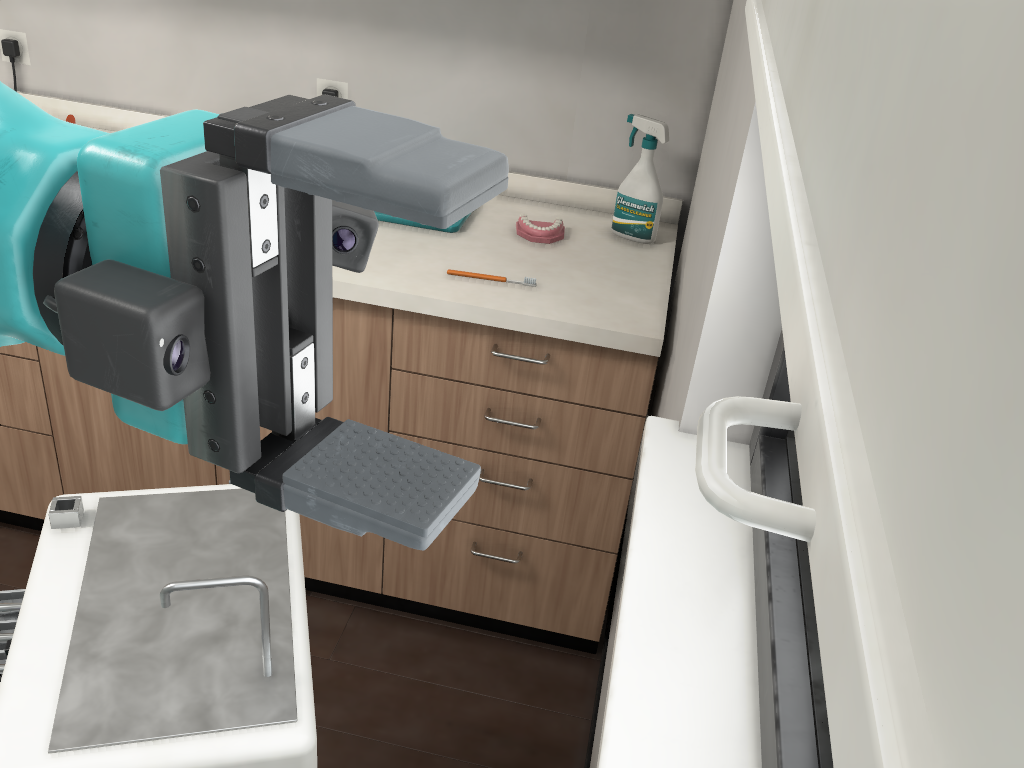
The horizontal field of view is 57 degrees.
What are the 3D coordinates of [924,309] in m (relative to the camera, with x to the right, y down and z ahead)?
(0.086, -0.015, 0.194)

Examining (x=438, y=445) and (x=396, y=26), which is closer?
(x=438, y=445)

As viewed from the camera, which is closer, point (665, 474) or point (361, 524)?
point (361, 524)

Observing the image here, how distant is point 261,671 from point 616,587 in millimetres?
1369

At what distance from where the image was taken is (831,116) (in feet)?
1.163

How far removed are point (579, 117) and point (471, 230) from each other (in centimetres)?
38.3

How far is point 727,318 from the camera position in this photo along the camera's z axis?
1.056 meters

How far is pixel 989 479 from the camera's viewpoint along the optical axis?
5.70 inches

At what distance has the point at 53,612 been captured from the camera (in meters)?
1.121

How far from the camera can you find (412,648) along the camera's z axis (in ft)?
7.268

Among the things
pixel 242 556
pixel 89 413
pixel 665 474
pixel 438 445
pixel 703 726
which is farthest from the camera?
pixel 89 413

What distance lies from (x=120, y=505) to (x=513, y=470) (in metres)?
0.854

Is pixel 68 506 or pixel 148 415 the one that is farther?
pixel 68 506

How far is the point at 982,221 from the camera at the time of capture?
0.556ft

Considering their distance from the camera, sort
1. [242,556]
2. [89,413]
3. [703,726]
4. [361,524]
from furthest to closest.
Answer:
1. [89,413]
2. [242,556]
3. [703,726]
4. [361,524]

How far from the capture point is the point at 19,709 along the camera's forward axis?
100.1cm

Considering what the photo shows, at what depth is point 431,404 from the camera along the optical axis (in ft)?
6.263

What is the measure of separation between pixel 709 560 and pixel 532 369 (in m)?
0.919

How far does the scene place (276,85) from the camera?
2267mm

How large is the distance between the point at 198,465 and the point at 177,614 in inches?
40.67

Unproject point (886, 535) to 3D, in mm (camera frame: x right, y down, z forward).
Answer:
(76, 31, 191)

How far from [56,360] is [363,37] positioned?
1.004m

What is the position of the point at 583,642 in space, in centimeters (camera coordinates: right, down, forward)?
(17.2, 62.1, 224.6)
